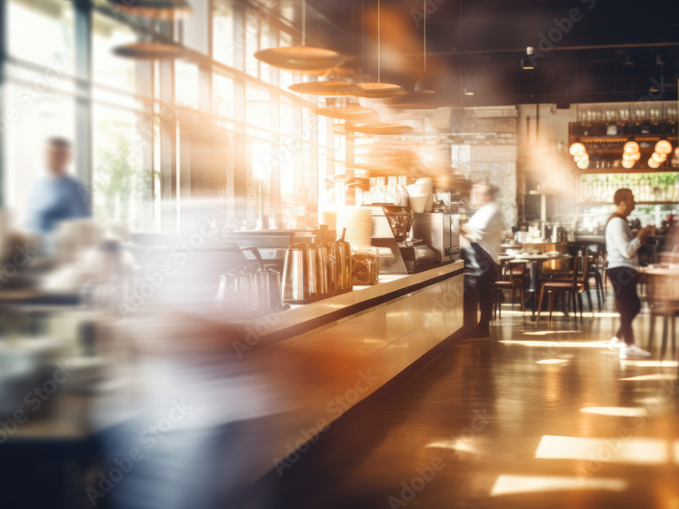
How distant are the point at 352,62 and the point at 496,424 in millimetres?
5356

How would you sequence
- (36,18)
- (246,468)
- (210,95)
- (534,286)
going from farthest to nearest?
(534,286) > (210,95) > (36,18) > (246,468)

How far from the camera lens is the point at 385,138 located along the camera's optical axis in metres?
13.7

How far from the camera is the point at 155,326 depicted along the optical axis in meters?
2.41

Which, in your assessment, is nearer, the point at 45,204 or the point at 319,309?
the point at 45,204

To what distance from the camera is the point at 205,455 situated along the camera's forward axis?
2.54 metres

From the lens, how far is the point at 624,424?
426cm

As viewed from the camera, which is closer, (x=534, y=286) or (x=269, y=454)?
(x=269, y=454)

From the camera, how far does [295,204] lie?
5.35 m

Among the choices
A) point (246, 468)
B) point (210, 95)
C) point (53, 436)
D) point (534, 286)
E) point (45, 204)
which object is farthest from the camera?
point (534, 286)

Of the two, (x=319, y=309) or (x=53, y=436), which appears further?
(x=319, y=309)

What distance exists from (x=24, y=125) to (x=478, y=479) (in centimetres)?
292

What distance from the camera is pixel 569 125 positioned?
47.8 feet

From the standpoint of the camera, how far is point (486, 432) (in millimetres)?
4048

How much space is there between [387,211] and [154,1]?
2.95 metres

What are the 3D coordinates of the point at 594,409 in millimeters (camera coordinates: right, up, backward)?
(1723, -1049, -4590)

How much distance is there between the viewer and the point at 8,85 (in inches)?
172

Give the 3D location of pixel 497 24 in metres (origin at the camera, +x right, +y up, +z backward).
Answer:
(1.87, 2.72, -8.06)

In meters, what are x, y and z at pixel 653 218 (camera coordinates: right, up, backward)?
(6.65, 0.76, -14.33)

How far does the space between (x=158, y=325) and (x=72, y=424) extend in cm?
55

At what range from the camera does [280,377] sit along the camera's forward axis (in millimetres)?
3081

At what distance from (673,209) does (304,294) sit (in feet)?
42.4

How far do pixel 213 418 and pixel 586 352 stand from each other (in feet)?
16.7
